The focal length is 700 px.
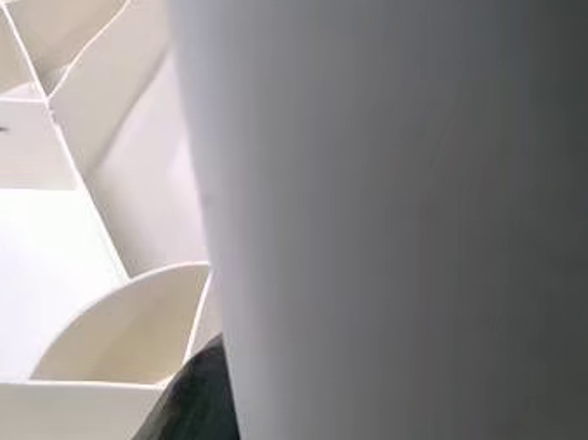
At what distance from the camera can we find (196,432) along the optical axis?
6.3 centimetres

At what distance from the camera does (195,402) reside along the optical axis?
0.218 feet

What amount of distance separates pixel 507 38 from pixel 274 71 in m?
0.015

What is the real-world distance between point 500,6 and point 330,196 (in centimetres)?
1.7

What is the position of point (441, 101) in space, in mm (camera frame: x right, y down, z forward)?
(9, -7, 43)

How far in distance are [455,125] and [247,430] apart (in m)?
0.030

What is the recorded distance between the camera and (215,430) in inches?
2.50

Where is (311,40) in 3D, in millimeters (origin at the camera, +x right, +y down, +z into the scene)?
(1, -11, 45)

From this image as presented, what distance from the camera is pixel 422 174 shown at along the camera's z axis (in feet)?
0.150

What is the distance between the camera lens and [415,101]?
0.044 meters

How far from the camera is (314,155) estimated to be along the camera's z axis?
4.8 centimetres

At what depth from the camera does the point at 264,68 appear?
47 millimetres

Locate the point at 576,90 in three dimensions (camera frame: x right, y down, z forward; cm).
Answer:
(1.7, -0.8, 4.1)

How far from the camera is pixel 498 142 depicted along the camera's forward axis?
0.143 ft

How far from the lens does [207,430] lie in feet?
0.208

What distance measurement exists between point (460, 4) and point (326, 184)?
0.049 ft
